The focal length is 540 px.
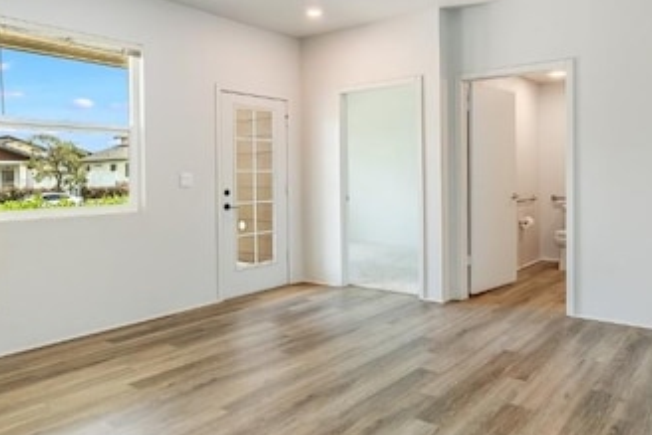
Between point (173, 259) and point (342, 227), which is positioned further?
point (342, 227)

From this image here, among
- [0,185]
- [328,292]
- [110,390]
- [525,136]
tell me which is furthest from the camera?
[525,136]

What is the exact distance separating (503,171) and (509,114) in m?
0.65

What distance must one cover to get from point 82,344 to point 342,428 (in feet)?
7.63

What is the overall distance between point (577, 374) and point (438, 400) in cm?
98

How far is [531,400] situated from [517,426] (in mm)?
345

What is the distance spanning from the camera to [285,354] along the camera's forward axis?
376 cm

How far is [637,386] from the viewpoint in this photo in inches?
124

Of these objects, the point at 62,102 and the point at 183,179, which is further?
the point at 183,179

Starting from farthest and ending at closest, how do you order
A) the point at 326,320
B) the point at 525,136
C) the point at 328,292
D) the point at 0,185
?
the point at 525,136
the point at 328,292
the point at 326,320
the point at 0,185

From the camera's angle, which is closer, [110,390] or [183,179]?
[110,390]

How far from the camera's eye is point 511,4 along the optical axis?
4.66m

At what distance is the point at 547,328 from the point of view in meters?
4.26

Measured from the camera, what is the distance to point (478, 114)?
17.1 ft

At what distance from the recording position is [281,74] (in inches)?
228

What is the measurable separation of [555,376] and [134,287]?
128 inches

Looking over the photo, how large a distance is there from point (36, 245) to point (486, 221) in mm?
4008

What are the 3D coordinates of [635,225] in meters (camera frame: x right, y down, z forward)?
(2.44, 0.05, 4.24)

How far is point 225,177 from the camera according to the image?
5.26m

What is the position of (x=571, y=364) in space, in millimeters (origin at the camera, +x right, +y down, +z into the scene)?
(1566, 920, 3511)

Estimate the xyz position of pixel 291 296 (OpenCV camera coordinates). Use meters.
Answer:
(-0.34, 0.77, 5.48)

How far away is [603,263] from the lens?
4417 millimetres

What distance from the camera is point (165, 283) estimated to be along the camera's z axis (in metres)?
4.81
